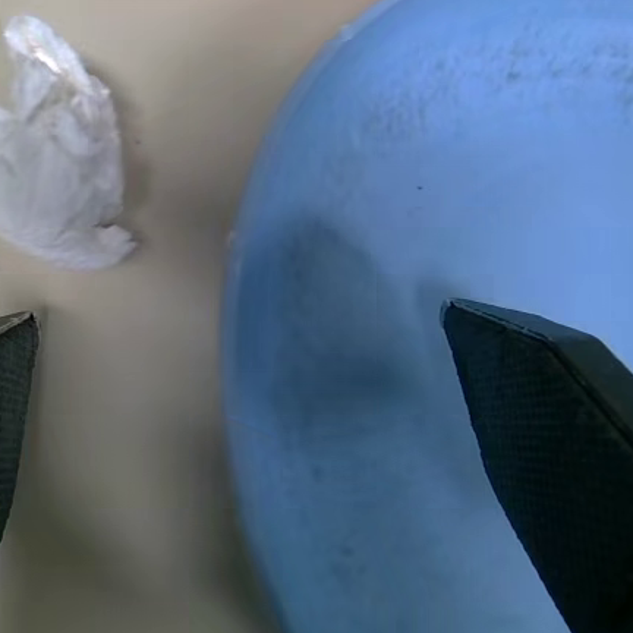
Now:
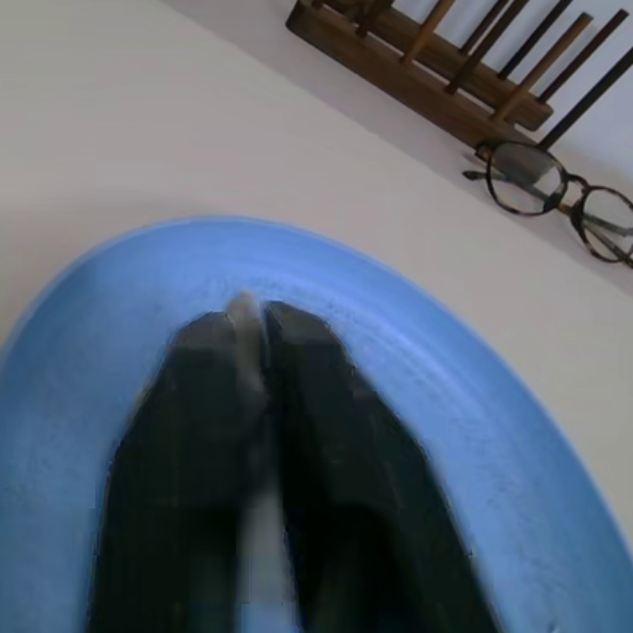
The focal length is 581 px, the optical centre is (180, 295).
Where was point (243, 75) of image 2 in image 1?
out of view
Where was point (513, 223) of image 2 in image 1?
out of view
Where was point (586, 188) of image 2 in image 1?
out of view
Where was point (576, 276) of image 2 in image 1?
out of view
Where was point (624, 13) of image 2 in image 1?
out of view
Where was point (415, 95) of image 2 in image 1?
out of view
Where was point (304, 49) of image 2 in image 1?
out of view
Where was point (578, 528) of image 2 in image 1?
out of view
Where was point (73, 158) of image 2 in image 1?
out of view
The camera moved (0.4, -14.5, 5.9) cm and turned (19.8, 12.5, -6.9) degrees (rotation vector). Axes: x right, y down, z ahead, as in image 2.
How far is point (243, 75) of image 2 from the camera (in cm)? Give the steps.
In image 1: out of view, so can't triangulate
Depth ≈ 36.1 cm
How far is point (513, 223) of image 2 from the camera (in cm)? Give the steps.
In image 1: out of view, so can't triangulate
Depth ≈ 37.3 cm
